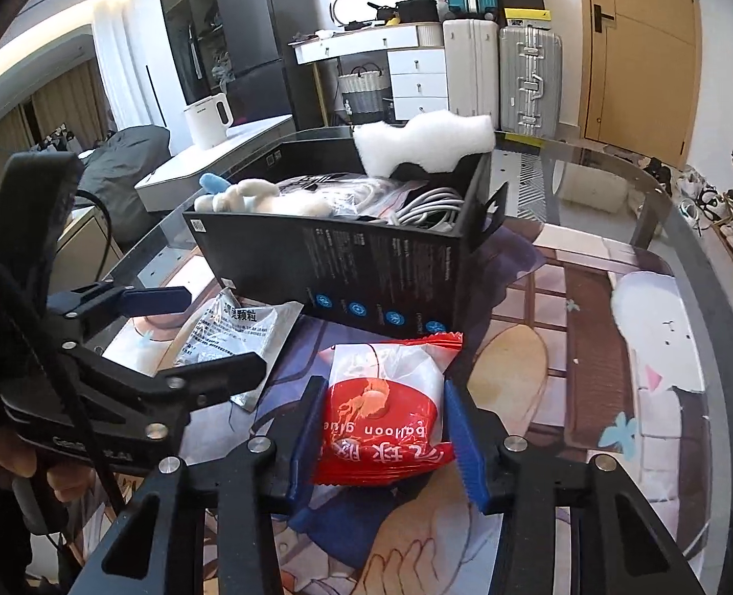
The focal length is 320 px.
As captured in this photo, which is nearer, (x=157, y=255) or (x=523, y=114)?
(x=157, y=255)

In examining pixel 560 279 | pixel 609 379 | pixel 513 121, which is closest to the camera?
pixel 609 379

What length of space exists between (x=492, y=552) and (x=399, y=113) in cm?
208.2

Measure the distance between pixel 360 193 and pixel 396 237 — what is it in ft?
0.25

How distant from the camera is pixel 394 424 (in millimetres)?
101

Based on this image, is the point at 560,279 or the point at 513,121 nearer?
the point at 560,279

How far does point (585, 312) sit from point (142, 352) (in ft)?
1.04

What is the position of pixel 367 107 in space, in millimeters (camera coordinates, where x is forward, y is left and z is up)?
(1810, 10, 1263)

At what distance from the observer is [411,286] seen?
0.14m

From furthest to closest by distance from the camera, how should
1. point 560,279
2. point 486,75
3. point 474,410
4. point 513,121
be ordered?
point 513,121
point 486,75
point 560,279
point 474,410

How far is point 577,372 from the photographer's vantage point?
0.14 metres

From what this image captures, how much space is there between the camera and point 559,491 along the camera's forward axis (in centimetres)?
5.6

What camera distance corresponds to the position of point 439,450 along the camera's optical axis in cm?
9.7

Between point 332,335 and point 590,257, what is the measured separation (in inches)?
7.89

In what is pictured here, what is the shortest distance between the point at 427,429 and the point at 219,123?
1.40 metres

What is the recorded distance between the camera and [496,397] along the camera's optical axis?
0.14m

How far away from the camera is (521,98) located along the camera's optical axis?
1.30 meters

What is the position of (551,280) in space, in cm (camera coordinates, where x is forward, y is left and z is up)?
(18.6, -12.5, 1.3)

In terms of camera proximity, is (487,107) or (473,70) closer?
(473,70)

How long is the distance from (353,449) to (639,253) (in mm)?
271

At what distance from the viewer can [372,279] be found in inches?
5.75

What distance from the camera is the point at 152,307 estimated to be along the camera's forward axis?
7.14 inches

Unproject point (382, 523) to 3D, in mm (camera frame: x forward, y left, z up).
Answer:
(106, -5, -94)
